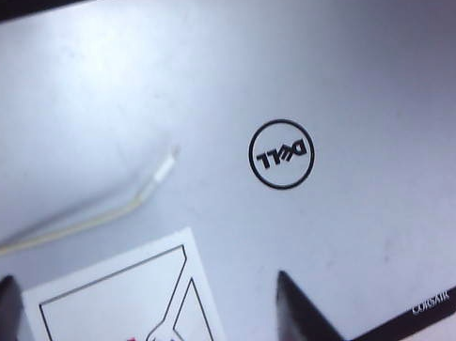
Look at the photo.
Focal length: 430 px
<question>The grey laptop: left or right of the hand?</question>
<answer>Right.</answer>
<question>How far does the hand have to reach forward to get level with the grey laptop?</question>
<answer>Roughly 17.7 cm.</answer>
